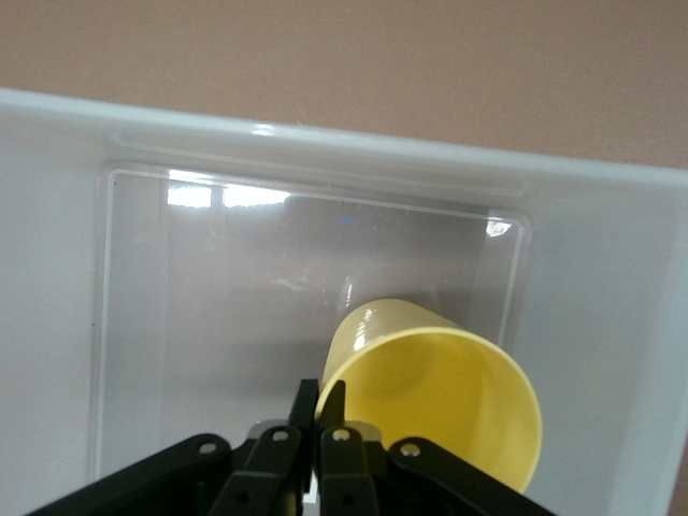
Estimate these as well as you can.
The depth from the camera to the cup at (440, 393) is 199 mm.
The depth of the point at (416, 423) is 198 mm.
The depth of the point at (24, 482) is 229 mm.
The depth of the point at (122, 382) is 224 mm.
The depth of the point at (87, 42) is 204 mm.
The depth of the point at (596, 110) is 203 mm.
